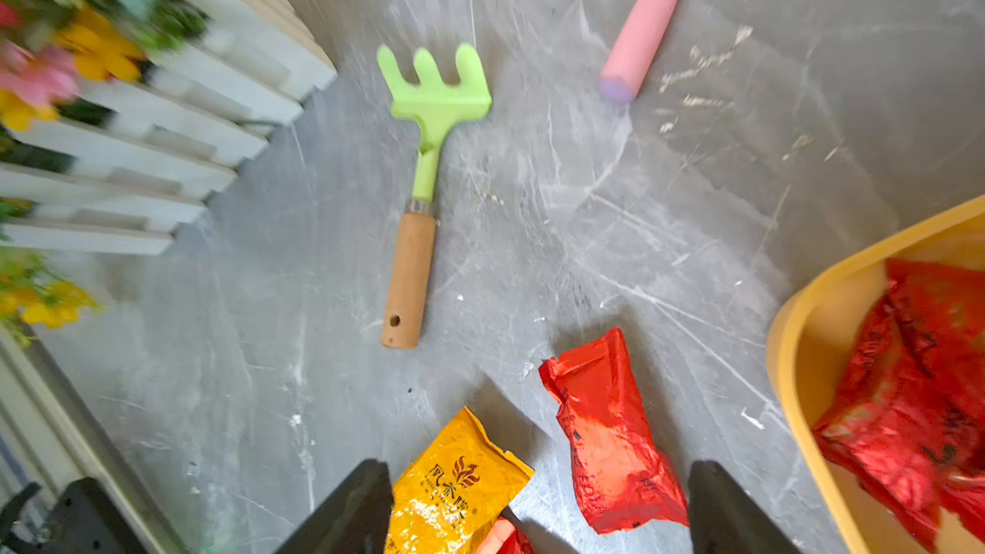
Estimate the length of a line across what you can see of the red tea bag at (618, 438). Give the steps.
Real size: about 4.3 cm
Edges: (571, 457), (648, 427)
Size in pixels = sqrt((648 - 571)^2 + (457 - 427)^2) = 83 px
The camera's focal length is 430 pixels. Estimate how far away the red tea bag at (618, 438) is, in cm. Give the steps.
Depth = focal length * real size / size in pixels = 430 * 4.3 / 83 = 22.3 cm
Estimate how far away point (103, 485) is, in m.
0.320
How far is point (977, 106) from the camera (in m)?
0.227
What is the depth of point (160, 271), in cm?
33.5
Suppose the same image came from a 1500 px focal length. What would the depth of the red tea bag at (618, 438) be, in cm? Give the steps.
Depth = focal length * real size / size in pixels = 1500 * 4.3 / 83 = 77.7 cm
